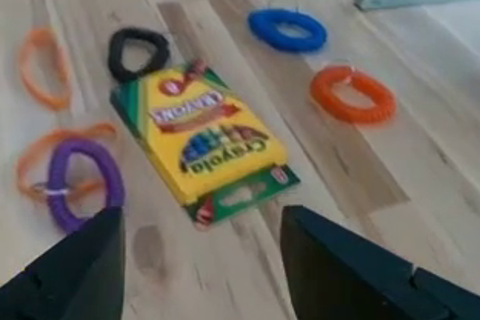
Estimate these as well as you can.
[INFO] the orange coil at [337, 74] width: 2.2 in.
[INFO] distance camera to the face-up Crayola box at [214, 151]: 11.4 in.
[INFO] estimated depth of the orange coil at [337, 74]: 13.7 in.
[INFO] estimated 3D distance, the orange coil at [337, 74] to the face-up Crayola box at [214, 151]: 4.7 in.
